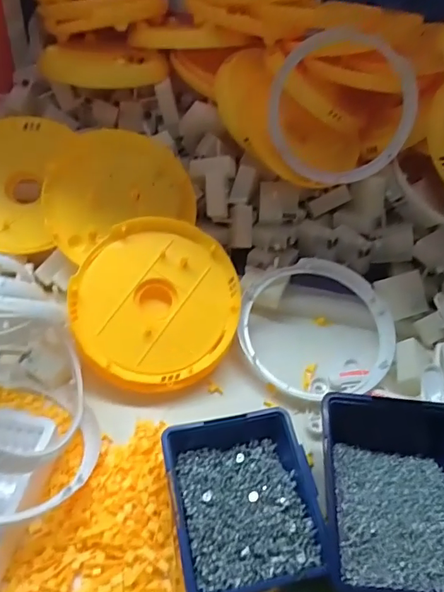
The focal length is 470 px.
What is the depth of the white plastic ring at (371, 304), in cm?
56.5
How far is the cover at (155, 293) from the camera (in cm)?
53.1
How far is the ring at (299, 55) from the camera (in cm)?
61.0
